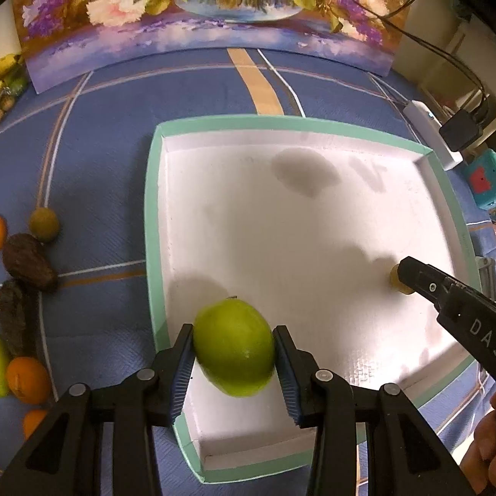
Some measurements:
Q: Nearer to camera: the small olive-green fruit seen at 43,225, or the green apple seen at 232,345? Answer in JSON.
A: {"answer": "green apple"}
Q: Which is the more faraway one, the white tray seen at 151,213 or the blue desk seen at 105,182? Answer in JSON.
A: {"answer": "blue desk"}
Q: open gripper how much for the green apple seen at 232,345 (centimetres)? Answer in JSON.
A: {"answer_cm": 3.6}
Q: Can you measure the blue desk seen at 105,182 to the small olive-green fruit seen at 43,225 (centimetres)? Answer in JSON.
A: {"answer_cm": 5.8}
